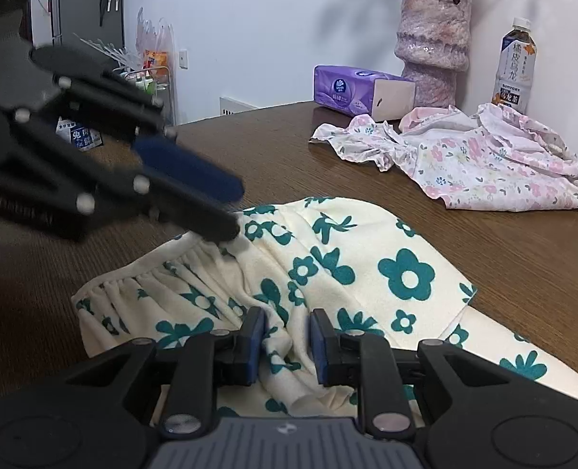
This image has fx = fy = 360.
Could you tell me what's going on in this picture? Black ridged gripper parts are in front of a crumpled white cloth with a green print on a brown table, with a pinkish patterned cloth, a purple pack and a bottle further back.
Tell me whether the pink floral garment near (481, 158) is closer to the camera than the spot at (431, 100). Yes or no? Yes
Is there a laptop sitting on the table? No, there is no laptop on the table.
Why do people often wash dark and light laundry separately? To stop colours running
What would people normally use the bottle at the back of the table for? A bottle is normally used to hold liquid.
